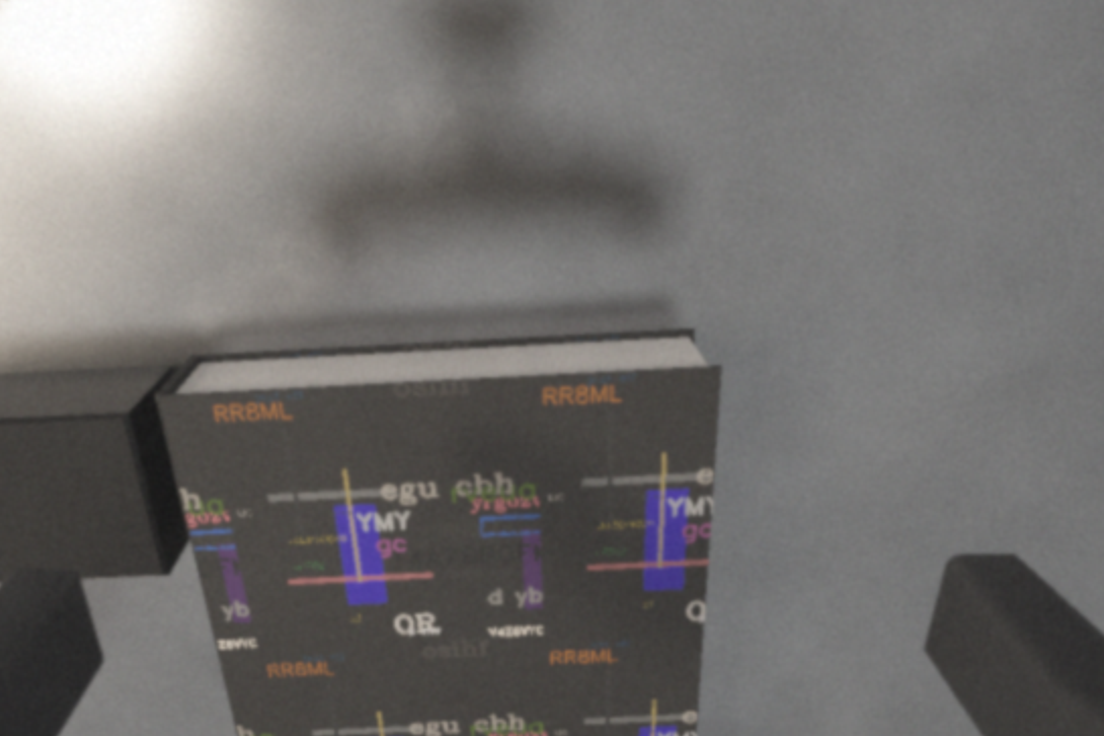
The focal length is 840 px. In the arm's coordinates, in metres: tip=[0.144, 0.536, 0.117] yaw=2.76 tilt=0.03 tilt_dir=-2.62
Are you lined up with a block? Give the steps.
Block: pixel (21, 475)
Where the gripper would land: (494, 329)
Gap right in the picture ≈ -0.108 m
Gap up in the picture ≈ -0.021 m
Picture right, in the arm's axes = (cos(yaw), sin(yaw)) = (cos(2.76), sin(2.76)) = (-0.928, 0.372)
Picture up, in the arm's axes = (-sin(yaw), cos(yaw)) = (-0.372, -0.928)
Move = gap right × picture right + gap up × picture up = -0.108 × (-0.928, 0.372) + (-0.021) × (-0.372, -0.928) = (0.108, -0.021) m
New position = tip + move = (0.144, 0.536) + (0.108, -0.021) = (0.252, 0.515) m
Length of the move = √(0.108² + (-0.021)²) = 0.110 m
Lined up (within 0.02 m)? 0.110 ≥ 0.02, so no
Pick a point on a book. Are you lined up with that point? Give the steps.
Book: pixel (458, 617)
Where the gripper would land: (494, 329)
Gap right in the picture ≈ -0.011 m
Gap up in the picture ≈ -0.066 m
Picture right, in the arm's axes = (cos(yaw), sin(yaw)) = (cos(2.76), sin(2.76)) = (-0.928, 0.372)
Picture up, in the arm's axes = (-sin(yaw), cos(yaw)) = (-0.372, -0.928)
Move = gap right × picture right + gap up × picture up = -0.011 × (-0.928, 0.372) + (-0.066) × (-0.372, -0.928) = (0.035, 0.057) m
New position = tip + move = (0.144, 0.536) + (0.035, 0.057) = (0.179, 0.593) m
Length of the move = √(0.035² + 0.057²) = 0.067 m
Lined up (within 0.02 m)? 0.067 ≥ 0.02, so no
